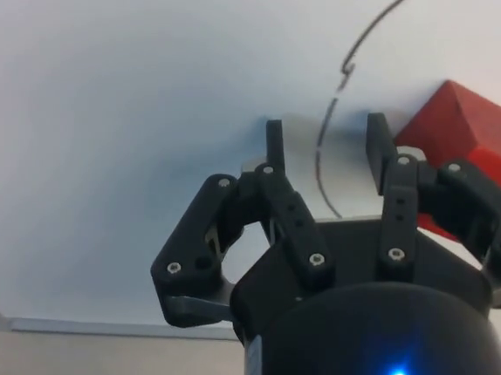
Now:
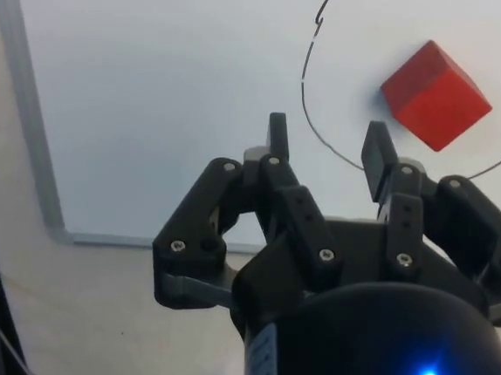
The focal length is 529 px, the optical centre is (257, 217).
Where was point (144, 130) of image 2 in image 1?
[88, 209]
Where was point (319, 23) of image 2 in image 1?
[347, 73]
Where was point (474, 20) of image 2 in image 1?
out of view
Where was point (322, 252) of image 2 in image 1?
moved
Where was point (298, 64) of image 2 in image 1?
[310, 129]
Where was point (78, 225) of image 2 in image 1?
[16, 310]
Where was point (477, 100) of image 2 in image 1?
out of view
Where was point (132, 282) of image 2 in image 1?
[96, 361]
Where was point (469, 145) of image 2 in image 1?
out of view
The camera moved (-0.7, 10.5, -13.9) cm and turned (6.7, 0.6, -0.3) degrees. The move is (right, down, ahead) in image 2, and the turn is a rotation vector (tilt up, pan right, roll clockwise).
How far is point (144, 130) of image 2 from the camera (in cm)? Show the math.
In image 1: (88, 209)
Lens distortion: small
With the camera's turn undone = (88, 209) rotated by (-6.7, -0.6, 0.3) degrees = (81, 270)
Shift in y = 270 - 130 = 140 px
Pixels from centre = 270 - 217 = 53 px
Depth = (focal length · move down - pixels from centre · move ahead) / shift = (529 · 10.5 - 53 · (-13.9)) / 140 = (5554.5 - (-736.7)) / 140 = 6291.2 / 140 = 44.9 cm
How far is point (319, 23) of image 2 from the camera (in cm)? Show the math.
In image 1: (347, 73)
Lens distortion: small
With the camera's turn undone = (347, 73) rotated by (-6.7, -0.6, 0.3) degrees = (340, 138)
Shift in y = 138 - 23 = 115 px
Pixels from centre = 138 - 217 = -79 px
Depth = (focal length · move down - pixels from centre · move ahead) / shift = (529 · 10.5 - (-79) · (-13.9)) / 115 = (5554.5 - 1098.1) / 115 = 4456.4 / 115 = 38.8 cm
